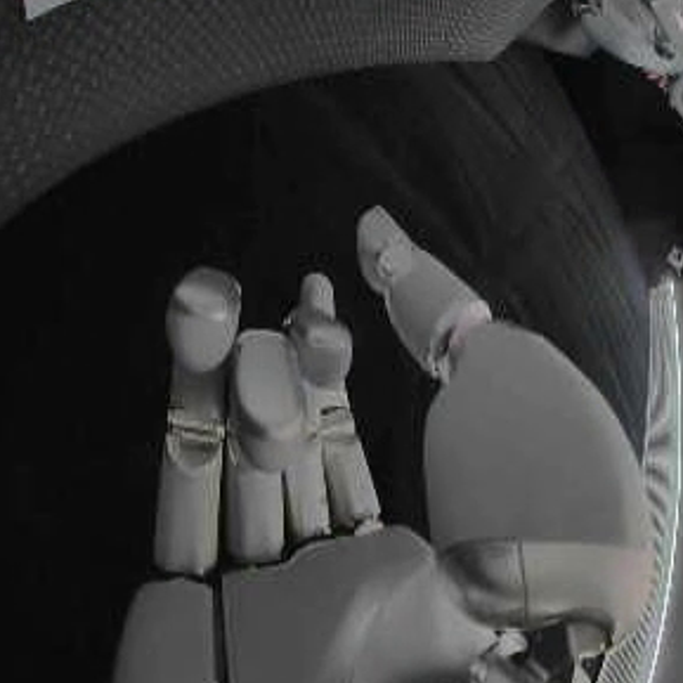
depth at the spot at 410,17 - 308 millimeters.
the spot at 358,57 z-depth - 332 millimeters.
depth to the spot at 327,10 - 233 millimeters.
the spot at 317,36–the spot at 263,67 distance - 60 millimeters.
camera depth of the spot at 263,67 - 251 millimeters.
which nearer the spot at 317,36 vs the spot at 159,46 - The spot at 159,46.
